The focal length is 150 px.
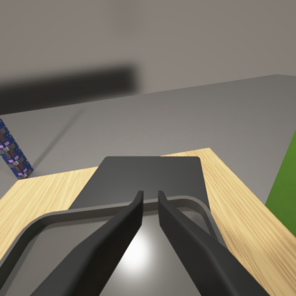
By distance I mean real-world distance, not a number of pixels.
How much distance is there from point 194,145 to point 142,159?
1.363 meters

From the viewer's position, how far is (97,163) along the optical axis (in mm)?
1581

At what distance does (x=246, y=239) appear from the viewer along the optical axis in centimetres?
20.8

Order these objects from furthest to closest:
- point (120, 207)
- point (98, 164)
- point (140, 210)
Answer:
1. point (98, 164)
2. point (120, 207)
3. point (140, 210)

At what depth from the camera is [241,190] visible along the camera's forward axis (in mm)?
279

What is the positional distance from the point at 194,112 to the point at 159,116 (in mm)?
590

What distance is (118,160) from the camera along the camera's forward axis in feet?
1.351

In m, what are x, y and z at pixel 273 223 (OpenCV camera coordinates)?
(0.183, 0.110, 0.223)

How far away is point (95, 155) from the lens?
173.1 cm

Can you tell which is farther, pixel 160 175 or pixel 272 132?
pixel 272 132

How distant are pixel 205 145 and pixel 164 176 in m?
1.433

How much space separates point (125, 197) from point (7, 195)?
0.277 m

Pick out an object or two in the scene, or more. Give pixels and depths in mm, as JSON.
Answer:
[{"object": "tray", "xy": [136, 267], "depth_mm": 192}]

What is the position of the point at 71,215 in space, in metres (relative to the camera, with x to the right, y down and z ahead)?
(-0.129, 0.114, 0.256)

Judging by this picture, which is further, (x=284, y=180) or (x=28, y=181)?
(x=284, y=180)

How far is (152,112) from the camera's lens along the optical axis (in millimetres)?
2836

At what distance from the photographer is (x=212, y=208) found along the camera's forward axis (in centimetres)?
25.6

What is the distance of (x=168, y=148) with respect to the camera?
167.4cm
